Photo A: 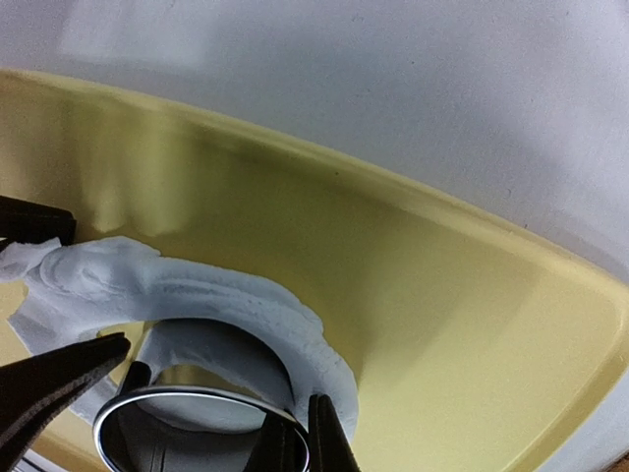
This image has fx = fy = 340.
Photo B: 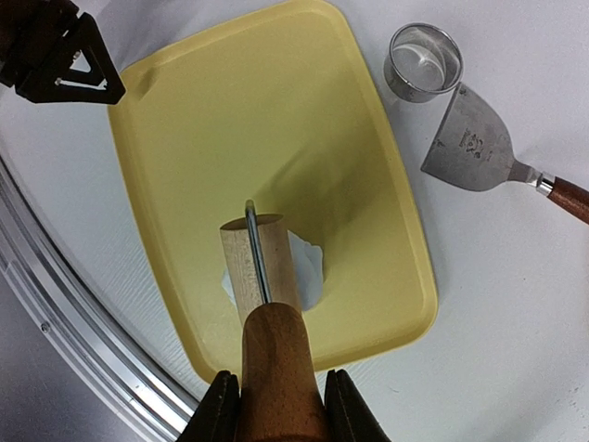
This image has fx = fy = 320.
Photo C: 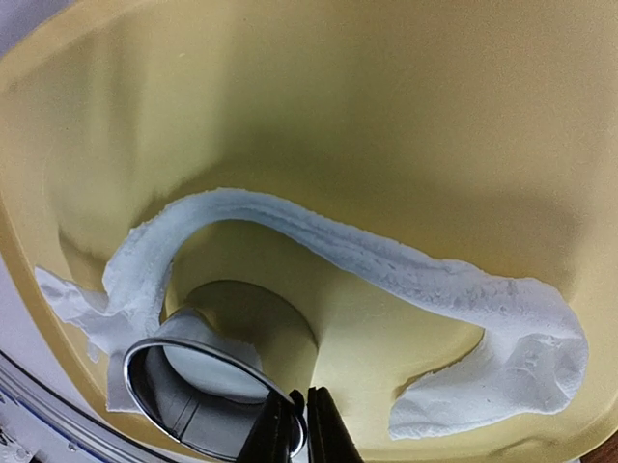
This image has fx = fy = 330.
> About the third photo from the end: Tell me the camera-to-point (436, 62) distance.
8 cm
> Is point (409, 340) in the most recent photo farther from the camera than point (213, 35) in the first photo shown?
Yes
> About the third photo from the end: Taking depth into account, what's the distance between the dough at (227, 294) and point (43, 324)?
8 cm
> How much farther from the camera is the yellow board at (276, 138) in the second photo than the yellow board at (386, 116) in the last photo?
17 cm
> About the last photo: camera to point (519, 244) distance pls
8 cm
